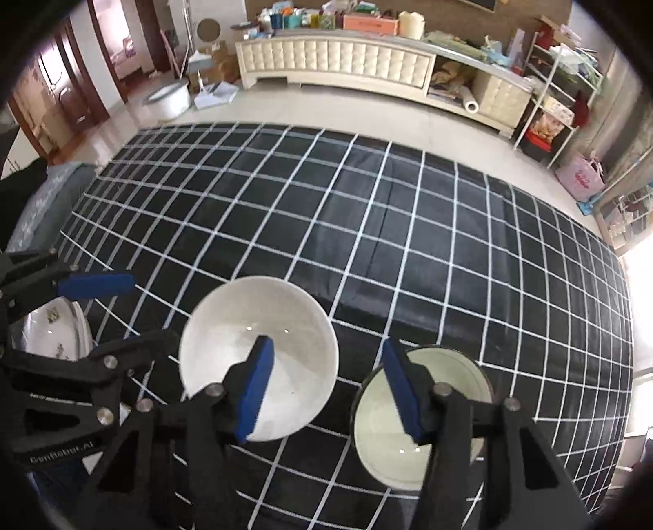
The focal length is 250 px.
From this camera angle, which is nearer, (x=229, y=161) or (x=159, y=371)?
(x=159, y=371)

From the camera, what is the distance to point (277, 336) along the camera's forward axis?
19.5 cm

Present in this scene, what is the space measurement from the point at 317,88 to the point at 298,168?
4.442ft

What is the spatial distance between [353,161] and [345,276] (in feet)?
0.541

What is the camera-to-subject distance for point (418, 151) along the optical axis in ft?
1.024

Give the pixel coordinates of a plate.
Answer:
(53, 338)

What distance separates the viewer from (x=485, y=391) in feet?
0.455

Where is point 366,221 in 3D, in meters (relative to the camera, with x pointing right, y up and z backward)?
(0.041, 0.058, -0.260)

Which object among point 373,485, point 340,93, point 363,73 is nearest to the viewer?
point 373,485

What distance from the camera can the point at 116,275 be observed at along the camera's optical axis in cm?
11.9

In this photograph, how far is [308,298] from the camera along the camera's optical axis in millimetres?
166

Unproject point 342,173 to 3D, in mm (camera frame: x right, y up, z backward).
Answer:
(18, 128, -290)

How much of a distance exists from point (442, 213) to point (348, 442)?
25.9 centimetres

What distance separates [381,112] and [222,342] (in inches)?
52.10

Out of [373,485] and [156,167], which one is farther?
[156,167]

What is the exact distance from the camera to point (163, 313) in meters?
0.218

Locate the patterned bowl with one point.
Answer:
(383, 435)

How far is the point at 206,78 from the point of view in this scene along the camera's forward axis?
43.64 inches

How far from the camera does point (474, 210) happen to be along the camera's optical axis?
270 millimetres
